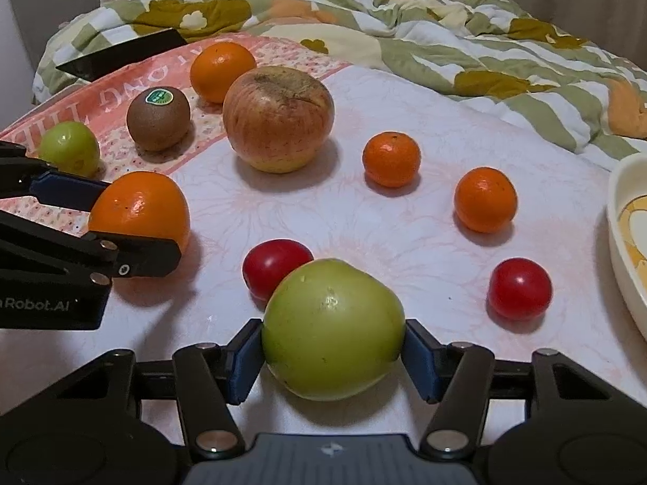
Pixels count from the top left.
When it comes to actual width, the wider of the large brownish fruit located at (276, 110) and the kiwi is the large brownish fruit.
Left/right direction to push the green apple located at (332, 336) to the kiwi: left.
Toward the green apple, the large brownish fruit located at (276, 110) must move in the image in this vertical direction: down.
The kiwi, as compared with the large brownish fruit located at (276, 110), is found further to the left in the image.
